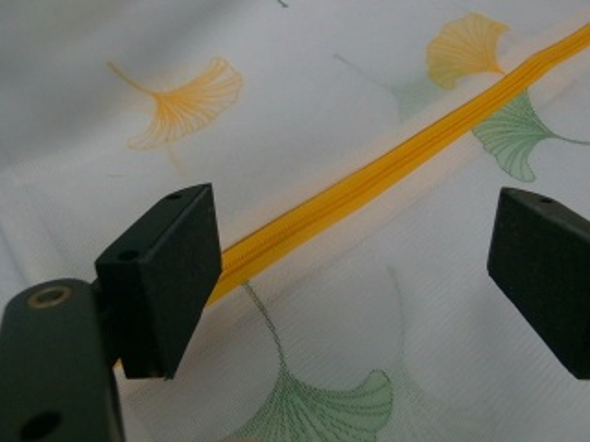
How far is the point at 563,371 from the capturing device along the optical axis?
110 mm

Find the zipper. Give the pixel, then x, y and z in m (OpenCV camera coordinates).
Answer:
[417,153], at (0.047, -0.026, 0.151)

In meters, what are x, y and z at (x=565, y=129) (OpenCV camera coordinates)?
(0.108, -0.037, 0.151)

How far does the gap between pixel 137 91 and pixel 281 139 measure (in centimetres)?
6.7

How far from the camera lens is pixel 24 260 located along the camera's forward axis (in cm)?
13.8

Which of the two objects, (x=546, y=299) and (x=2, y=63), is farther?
(x=2, y=63)

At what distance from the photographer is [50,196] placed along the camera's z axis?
150 millimetres

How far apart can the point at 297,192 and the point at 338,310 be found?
0.05 m

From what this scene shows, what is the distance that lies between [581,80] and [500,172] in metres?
0.07

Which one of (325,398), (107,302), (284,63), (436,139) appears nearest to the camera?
(107,302)

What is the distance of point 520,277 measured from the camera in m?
0.09

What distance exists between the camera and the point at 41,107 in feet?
0.56

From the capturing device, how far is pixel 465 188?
14.2 cm

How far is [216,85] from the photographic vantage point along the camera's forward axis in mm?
173

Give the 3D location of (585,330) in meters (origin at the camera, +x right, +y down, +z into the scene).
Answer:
(0.054, 0.020, 0.070)

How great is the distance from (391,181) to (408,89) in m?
0.05

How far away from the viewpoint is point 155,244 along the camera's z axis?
0.254 feet

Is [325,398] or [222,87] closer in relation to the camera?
[325,398]
